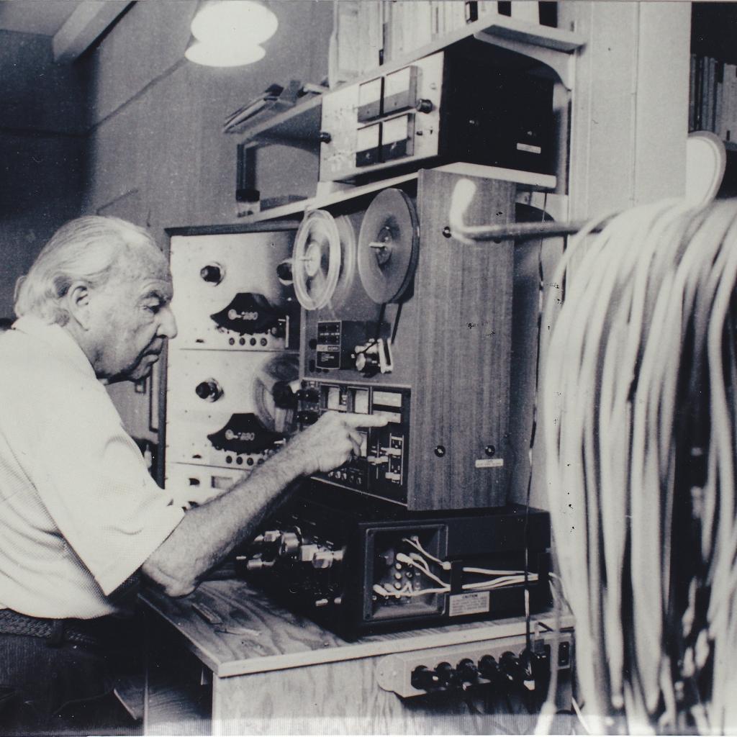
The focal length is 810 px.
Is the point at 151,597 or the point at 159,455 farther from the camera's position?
the point at 159,455

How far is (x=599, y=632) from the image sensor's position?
1169 mm

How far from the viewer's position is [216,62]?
7.41 feet

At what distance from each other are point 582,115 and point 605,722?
47.2 inches

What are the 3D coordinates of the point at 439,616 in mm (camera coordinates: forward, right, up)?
(1556, 137, -479)

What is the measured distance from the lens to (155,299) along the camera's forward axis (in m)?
1.77

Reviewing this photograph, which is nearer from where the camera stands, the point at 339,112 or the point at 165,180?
the point at 339,112

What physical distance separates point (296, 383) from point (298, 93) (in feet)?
2.78

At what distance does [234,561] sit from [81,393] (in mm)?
732

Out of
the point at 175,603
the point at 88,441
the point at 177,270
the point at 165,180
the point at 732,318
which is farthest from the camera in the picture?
the point at 165,180

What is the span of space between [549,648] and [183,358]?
56.7 inches

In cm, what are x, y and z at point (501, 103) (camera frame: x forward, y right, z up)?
(170, 28, 56)

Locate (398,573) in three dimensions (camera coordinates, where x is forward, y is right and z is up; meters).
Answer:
(1.56, 0.06, -0.40)

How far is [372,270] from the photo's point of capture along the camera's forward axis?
1.73 m

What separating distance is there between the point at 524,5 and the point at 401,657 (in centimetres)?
134

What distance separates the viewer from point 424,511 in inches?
63.1

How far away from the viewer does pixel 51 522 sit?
1.48 metres

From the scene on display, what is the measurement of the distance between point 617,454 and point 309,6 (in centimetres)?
212

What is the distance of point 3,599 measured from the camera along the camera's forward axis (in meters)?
1.50

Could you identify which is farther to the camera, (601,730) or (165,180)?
(165,180)

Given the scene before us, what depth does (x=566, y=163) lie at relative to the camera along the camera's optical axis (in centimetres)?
177

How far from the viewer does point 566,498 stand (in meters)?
1.22

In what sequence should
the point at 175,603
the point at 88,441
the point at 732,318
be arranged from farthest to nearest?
the point at 175,603 > the point at 88,441 > the point at 732,318
